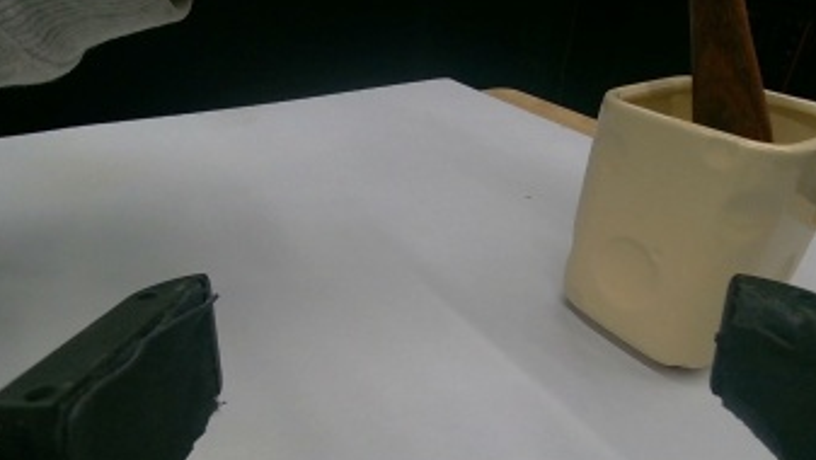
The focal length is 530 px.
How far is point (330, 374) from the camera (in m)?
0.230
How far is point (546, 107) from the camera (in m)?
0.594
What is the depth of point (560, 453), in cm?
19.9
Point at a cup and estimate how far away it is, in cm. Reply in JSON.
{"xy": [705, 202], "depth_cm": 19.0}
